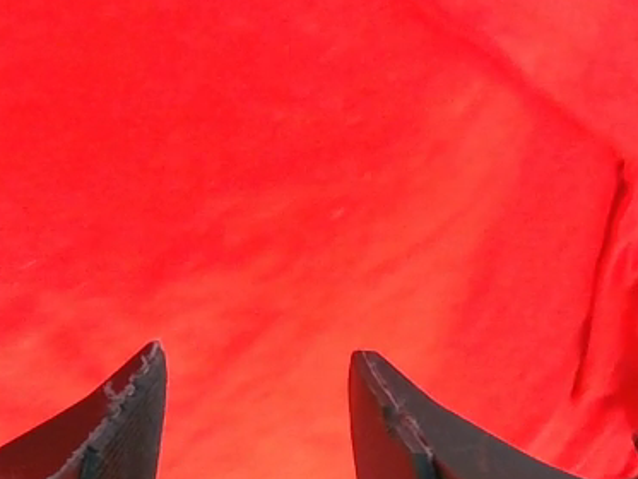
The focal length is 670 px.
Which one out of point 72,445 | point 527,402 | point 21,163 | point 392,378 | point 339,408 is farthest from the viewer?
point 527,402

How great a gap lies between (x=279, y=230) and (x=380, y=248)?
1.89 inches

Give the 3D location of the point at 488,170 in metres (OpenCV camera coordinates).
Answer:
(0.068, -0.028, 0.280)

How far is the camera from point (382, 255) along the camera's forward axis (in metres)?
0.264

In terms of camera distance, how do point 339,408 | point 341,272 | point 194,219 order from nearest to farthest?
point 194,219 → point 341,272 → point 339,408

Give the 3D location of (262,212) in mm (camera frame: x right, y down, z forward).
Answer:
(-19, -9, 227)

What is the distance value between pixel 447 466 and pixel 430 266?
0.666 feet

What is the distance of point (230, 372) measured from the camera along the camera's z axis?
0.798ft

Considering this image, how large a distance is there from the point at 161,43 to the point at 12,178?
5.6 cm

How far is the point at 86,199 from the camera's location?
0.629 feet

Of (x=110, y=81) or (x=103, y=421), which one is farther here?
(x=110, y=81)

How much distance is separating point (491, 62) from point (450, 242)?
7.2 centimetres

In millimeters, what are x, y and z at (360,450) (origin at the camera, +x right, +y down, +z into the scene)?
(8, 42, 131)

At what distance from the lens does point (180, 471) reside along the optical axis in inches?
9.73

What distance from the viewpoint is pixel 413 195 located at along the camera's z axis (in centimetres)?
26.2

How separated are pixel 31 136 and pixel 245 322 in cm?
9.9

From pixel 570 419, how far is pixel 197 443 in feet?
0.778

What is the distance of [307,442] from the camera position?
27.9 centimetres

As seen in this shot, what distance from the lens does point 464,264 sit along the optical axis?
29.3 centimetres

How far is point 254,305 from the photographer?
0.783ft

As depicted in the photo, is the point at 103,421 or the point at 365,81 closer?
the point at 103,421

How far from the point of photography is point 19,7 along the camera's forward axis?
166 millimetres

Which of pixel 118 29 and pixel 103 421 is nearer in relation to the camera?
pixel 103 421
